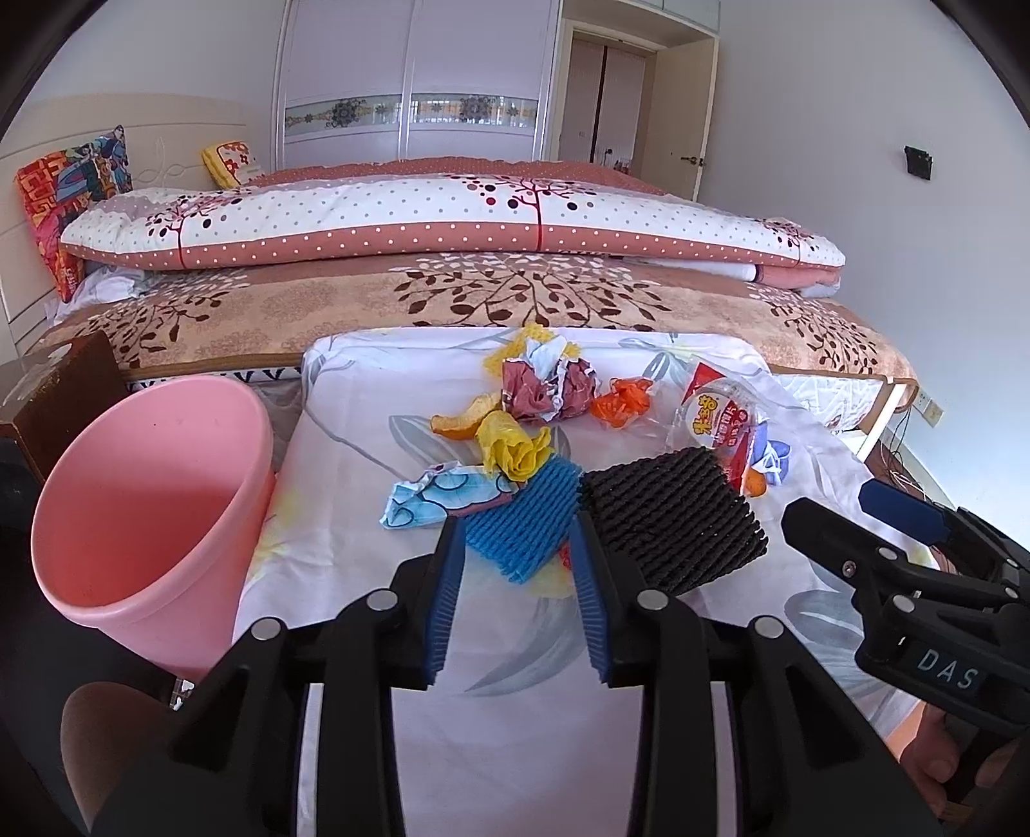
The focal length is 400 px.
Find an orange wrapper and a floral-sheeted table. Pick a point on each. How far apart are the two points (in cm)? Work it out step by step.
Orange wrapper: at (621, 400), depth ≈ 28.4 cm
Floral-sheeted table: at (361, 464), depth ≈ 24.6 cm
Gap in the image plane ≈ 18.4 cm
Depth gap = 28.4 − 24.6 = 3.8 cm
Distance = √(gap in the image plane² + depth gap²) = √(18.4² + 3.8²) = 18.8 cm
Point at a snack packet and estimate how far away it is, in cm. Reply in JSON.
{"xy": [720, 419], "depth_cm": 24.8}
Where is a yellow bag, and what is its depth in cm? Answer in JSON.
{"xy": [511, 447], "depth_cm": 20.0}
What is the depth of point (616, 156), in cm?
294.3
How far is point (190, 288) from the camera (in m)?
0.456
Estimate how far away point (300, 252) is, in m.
0.505
